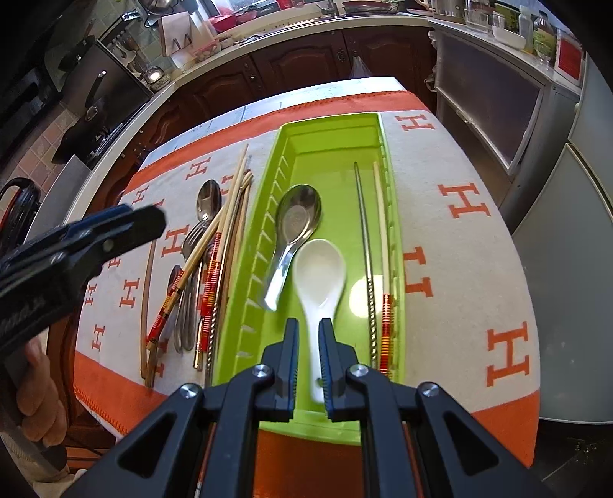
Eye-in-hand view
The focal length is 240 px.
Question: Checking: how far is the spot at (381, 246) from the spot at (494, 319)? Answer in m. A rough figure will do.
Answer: 0.12

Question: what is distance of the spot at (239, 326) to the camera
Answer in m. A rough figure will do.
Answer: 0.16

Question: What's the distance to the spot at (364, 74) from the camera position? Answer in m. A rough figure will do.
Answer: 0.68

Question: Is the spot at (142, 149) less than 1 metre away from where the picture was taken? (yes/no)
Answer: yes

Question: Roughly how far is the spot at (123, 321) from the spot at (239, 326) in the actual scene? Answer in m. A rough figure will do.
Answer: 0.23

